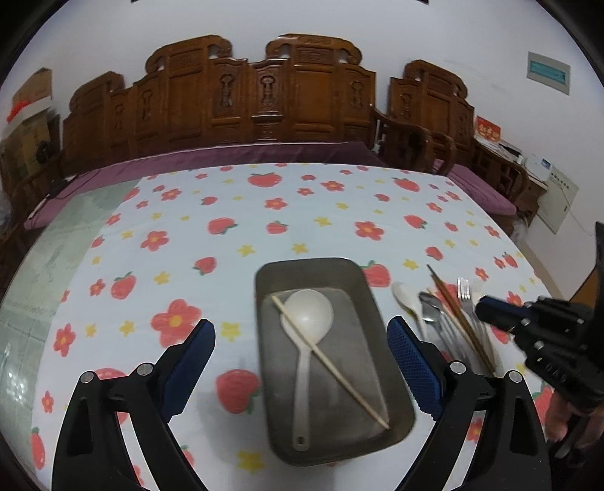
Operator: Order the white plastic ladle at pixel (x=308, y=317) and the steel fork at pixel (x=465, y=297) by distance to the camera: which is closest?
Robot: The white plastic ladle is closer.
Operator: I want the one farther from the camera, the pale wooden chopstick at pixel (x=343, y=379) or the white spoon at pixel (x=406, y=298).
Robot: The white spoon, by depth.
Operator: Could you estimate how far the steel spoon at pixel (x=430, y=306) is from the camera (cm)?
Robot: 27.6 centimeters.
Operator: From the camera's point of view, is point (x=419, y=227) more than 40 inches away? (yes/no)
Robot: No
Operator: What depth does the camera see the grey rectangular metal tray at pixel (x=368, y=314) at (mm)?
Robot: The grey rectangular metal tray at pixel (x=368, y=314) sits about 245 millimeters away.
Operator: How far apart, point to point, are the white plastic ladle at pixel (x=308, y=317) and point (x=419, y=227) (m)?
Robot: Around 0.319 meters.
